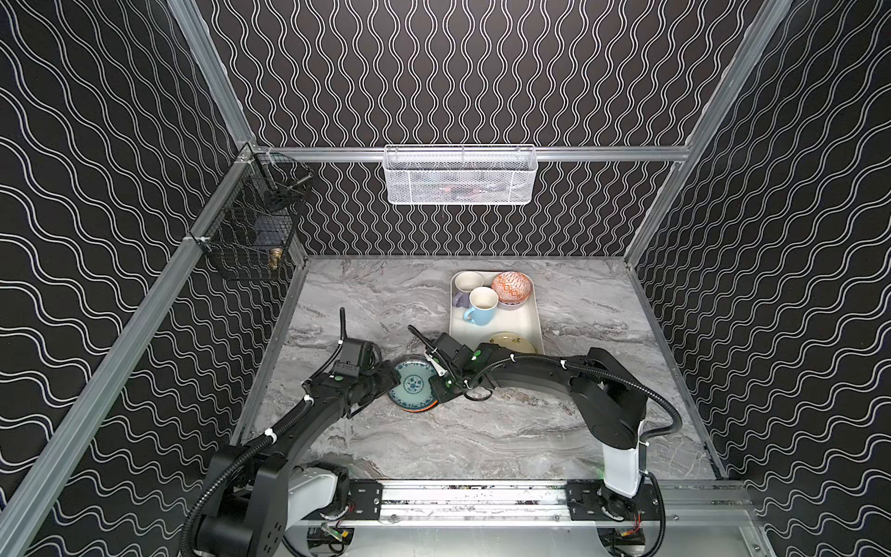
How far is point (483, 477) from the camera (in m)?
0.792
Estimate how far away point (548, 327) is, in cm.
104.9
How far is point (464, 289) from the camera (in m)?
1.023
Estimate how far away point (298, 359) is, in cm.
98.0
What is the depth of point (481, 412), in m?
0.886
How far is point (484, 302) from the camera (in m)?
1.037
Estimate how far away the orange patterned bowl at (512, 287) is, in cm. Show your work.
Real span ≈ 11.4 cm
Opposite edges: (493, 287), (531, 287)
Apparent span = 531 - 493 = 38 px
Focal length ≈ 350 px
Depth = focal length × real span / apparent span = 350 × 11.4 / 38 = 105.0 cm
